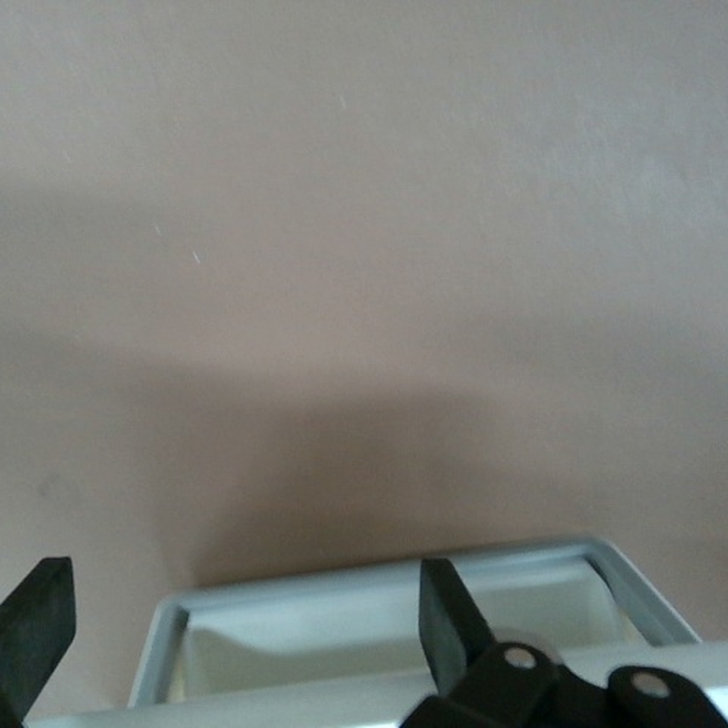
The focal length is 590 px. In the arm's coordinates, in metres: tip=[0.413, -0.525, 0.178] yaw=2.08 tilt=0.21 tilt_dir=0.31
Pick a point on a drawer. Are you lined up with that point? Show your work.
Drawer: pixel (249, 610)
Spot straight below the gripper: (278, 386)
Error right in the image ≈ -0.019 m
Error up in the image ≈ -0.139 m
Image right, in the arm's axes = (cos(yaw), sin(yaw)) = (cos(2.08), sin(2.08)) = (-0.487, 0.873)
Image up, in the arm's axes = (-sin(yaw), cos(yaw)) = (-0.873, -0.487)
Move = error right × image right + error up × image up = -0.019 × (-0.487, 0.873) + (-0.139) × (-0.873, -0.487) = (0.131, 0.051) m
Goal = tip + move = (0.413, -0.525) + (0.131, 0.051) = (0.544, -0.474) m
Length of the move = √(0.131² + 0.051²) = 0.141 m
Lined up (within 0.02 m)? 0.141 ≥ 0.02, so no
